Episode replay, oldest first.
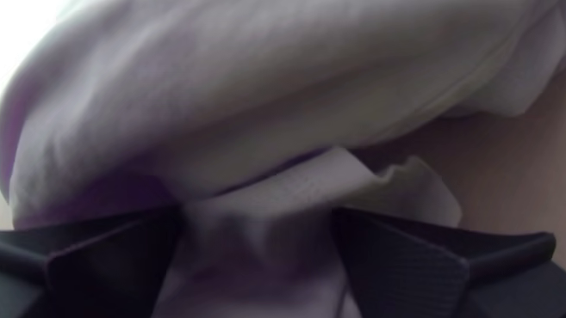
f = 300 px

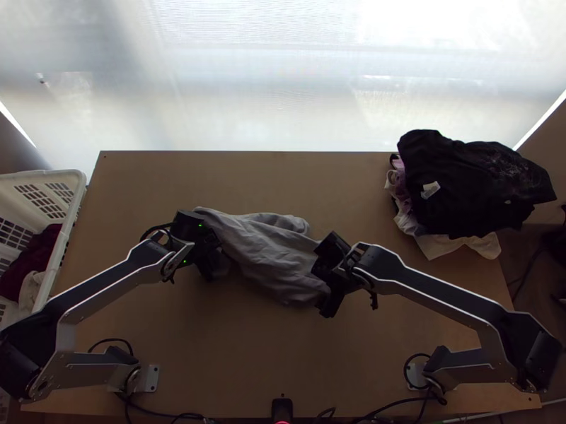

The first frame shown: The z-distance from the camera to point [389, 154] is 5.4 in.
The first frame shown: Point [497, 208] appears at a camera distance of 4.9 in.
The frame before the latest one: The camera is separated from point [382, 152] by 5.4 in.
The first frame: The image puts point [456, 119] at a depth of 5.4 in.
